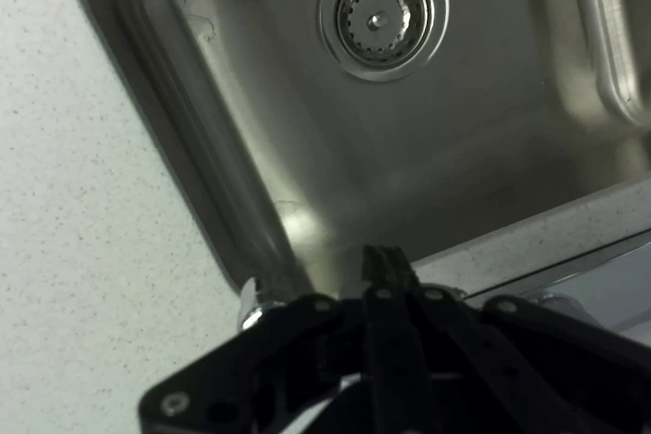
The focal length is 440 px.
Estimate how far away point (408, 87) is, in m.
0.419
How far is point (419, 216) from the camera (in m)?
0.439
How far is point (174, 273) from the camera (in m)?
0.296
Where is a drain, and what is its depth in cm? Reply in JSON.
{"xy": [384, 34], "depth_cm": 41.3}
